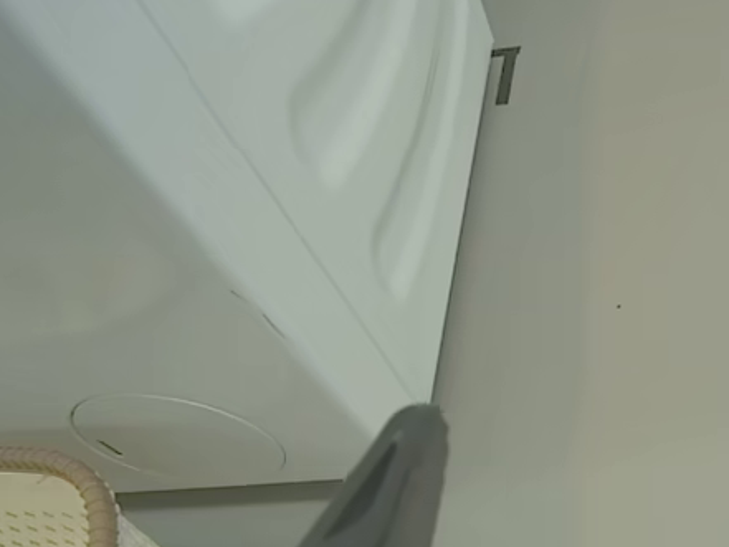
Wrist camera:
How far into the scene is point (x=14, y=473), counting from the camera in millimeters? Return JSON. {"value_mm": 458}
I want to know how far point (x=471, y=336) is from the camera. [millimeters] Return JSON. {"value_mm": 565}
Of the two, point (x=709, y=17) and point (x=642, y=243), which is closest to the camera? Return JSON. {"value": "point (x=642, y=243)"}
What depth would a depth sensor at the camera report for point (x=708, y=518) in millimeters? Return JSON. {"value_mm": 413}
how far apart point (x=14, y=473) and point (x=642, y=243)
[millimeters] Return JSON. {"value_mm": 392}
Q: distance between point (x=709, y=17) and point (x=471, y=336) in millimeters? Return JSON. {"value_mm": 370}
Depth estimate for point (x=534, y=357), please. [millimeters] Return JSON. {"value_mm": 530}
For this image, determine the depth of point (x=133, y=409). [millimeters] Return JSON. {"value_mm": 473}
